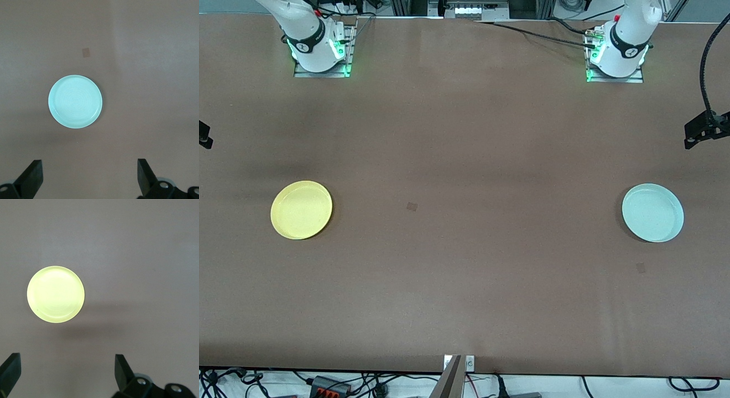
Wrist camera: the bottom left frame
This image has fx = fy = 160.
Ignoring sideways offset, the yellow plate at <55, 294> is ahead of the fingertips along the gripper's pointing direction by 0.38 m.
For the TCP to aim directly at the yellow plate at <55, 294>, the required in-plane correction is 0.07 m left and 0.03 m up.
